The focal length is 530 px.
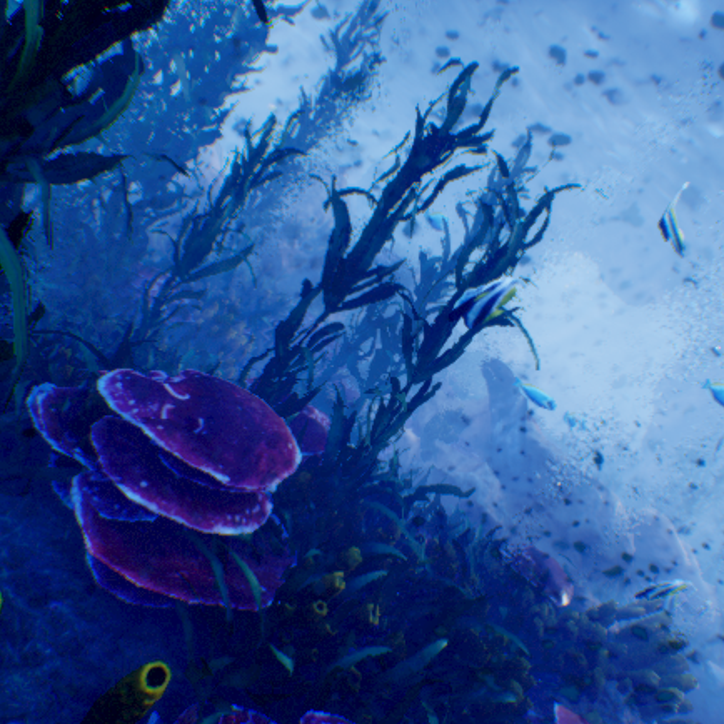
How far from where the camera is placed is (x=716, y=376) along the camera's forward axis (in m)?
26.1

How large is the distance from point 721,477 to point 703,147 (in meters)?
11.6

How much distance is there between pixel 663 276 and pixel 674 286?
94 cm

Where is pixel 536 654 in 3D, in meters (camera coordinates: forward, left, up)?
(5.69, -1.96, -3.26)

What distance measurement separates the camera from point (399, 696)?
3.67m

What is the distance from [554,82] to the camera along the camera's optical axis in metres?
20.9

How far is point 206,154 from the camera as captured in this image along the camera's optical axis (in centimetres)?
1944

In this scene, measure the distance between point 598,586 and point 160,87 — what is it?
1162 centimetres

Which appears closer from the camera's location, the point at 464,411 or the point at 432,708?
the point at 432,708

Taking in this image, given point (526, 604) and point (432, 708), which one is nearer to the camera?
point (432, 708)

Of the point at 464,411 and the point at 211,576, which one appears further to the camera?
the point at 464,411

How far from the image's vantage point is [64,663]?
298cm

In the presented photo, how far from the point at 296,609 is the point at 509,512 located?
8625mm

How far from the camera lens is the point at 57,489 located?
3571mm

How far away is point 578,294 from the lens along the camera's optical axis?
66109 mm

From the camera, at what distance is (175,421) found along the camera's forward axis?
335 centimetres

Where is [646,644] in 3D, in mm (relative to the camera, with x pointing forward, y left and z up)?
(5675, -3253, -3227)

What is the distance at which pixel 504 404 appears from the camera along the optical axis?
43.2 ft

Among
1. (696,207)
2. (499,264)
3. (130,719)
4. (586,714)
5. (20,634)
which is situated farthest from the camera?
(696,207)

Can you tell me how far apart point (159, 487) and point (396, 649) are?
189 centimetres

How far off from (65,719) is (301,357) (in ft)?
9.71

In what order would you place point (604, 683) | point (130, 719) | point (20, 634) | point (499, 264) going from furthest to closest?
point (604, 683) → point (499, 264) → point (20, 634) → point (130, 719)

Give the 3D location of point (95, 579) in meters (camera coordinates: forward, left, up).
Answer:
(3.32, 1.53, -1.28)
